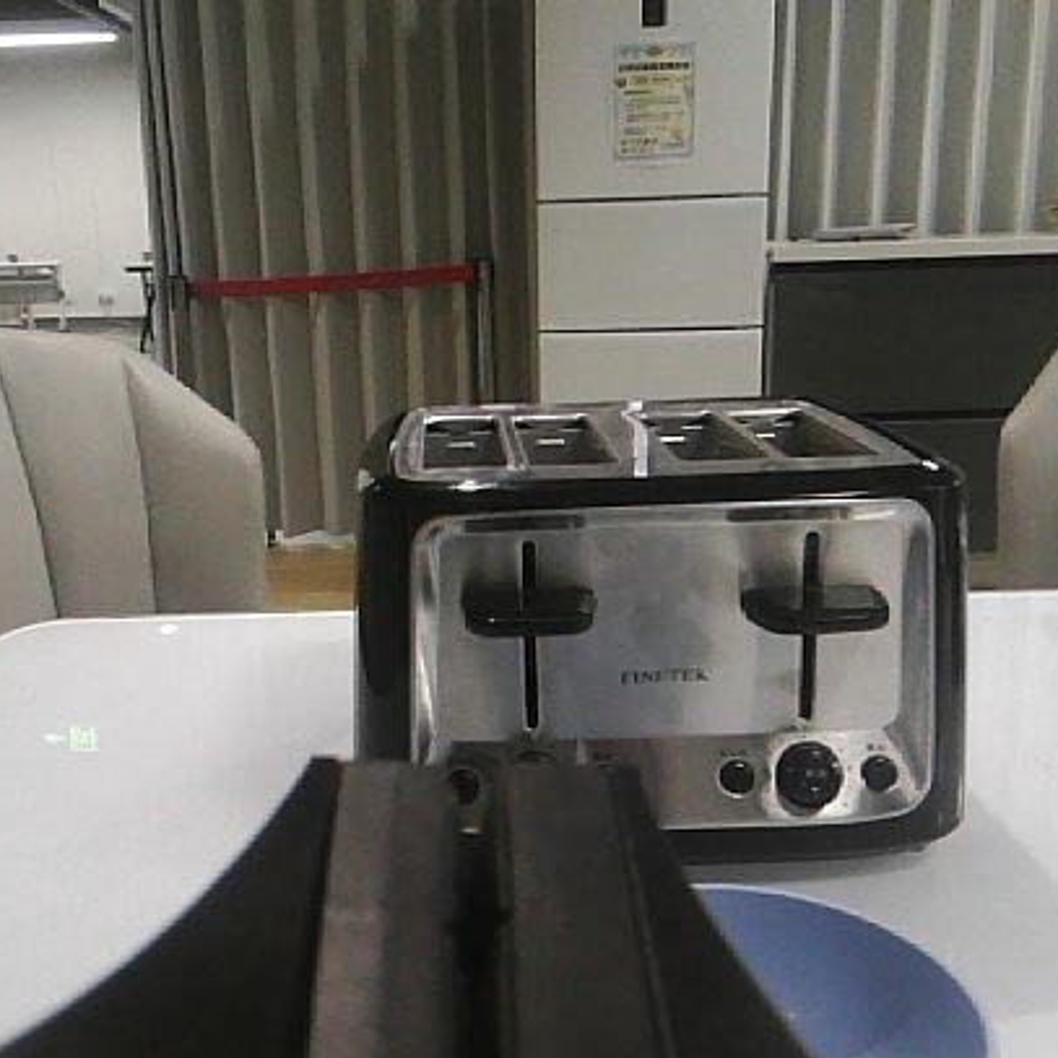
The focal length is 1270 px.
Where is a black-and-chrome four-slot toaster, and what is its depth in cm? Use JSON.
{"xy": [661, 627], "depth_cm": 52.2}
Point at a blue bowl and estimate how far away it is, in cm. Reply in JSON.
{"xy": [864, 1028], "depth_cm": 40.1}
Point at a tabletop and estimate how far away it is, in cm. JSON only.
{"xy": [35, 861], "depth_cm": 57.9}
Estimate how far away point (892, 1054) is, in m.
0.389
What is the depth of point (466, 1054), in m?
0.081
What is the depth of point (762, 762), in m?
0.533
